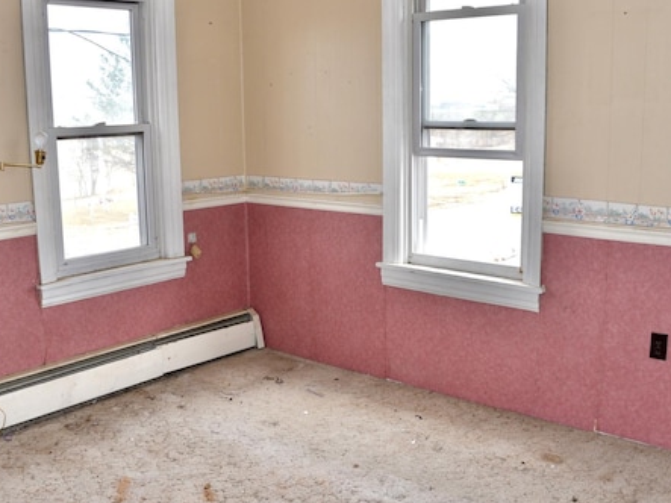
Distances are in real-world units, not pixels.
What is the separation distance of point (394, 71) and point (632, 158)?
130 centimetres

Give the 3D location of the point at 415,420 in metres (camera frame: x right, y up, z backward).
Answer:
(0.39, -0.83, -4.05)

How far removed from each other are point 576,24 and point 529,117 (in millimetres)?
447

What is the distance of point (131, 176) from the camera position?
4.52 meters

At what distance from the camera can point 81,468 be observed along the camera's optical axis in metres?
3.57

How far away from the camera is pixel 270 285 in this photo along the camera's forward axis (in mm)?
5087

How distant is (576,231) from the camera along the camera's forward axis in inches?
148

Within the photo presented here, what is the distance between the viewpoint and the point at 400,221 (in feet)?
14.2

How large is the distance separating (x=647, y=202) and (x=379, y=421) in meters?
1.62

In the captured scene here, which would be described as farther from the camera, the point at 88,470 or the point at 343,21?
the point at 343,21

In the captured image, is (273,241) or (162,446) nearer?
(162,446)

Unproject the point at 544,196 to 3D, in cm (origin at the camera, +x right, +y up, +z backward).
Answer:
(97, 26, -381)

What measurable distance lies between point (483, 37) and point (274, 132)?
1.45 meters

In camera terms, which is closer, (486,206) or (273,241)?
(486,206)

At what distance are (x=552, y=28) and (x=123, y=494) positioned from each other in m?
2.72

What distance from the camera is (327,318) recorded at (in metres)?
4.82

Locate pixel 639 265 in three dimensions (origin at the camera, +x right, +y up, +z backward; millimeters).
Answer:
(1328, -63, -3586)

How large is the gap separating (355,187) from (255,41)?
111 centimetres

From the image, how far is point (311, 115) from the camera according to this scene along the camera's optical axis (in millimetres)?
4674

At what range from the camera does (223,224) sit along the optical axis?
16.4 ft

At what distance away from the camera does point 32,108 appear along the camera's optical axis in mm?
3906
